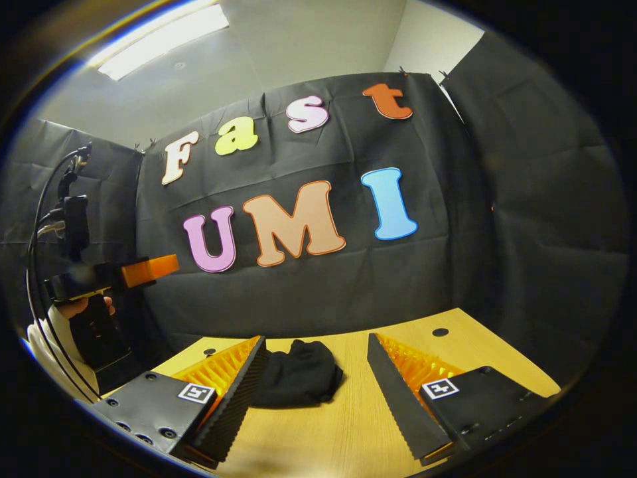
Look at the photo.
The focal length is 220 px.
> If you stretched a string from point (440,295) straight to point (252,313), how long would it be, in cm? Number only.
78.1
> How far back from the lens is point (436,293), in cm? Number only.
76.7
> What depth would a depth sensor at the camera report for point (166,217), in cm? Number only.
92.9
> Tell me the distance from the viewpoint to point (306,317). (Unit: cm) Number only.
81.2
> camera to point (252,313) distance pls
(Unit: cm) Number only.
82.4
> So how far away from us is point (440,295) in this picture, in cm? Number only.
76.7
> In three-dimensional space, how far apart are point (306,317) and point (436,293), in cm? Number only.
54.1
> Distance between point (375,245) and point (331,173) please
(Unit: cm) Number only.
34.9
